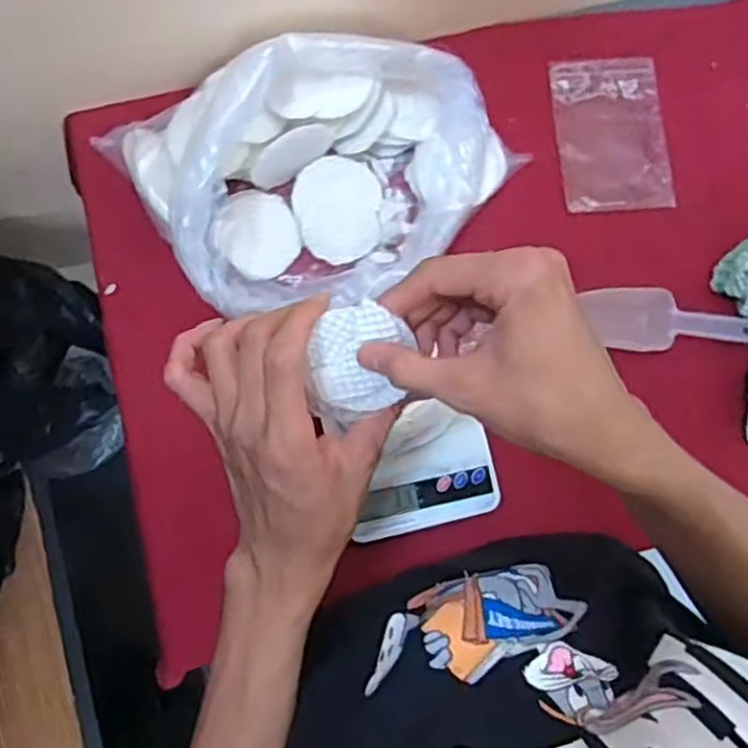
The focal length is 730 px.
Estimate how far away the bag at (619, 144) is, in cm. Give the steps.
Edge pixels: (600, 59), (621, 210)
True span ≈ 14.1 cm
Span in the image = √((621 - 600)² + (210 - 59)²) = 152 px
Distance from the camera = focal length · true span / span in the image = 730 · 14.1 / 152 = 67.7 cm
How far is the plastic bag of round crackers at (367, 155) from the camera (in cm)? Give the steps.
Edge pixels: (176, 257), (468, 66)
True span ≈ 28.7 cm
Span in the image = √((468 - 176)² + (257 - 66)²) = 349 px
Distance from the camera = focal length · true span / span in the image = 730 · 28.7 / 349 = 60.0 cm
